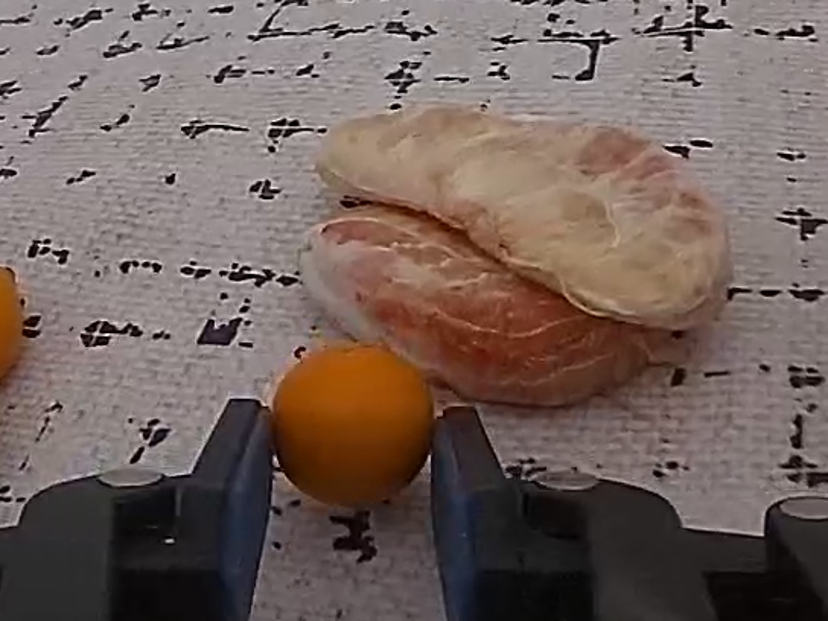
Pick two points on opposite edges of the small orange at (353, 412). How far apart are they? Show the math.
Actual size ≈ 2.0 cm
Edges: (353, 344), (353, 509)
Size in the image = 509 - 344 = 165 px
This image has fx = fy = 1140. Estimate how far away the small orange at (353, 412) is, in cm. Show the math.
Distance = focal length * actual size / size in the image = 1140 * 2.0 / 165 = 13.8 cm
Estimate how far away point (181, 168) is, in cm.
25.1
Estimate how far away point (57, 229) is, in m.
0.24
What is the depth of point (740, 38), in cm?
25.1
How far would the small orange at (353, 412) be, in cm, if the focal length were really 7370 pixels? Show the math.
Distance = focal length * actual size / size in the image = 7370 * 2.0 / 165 = 89.3 cm
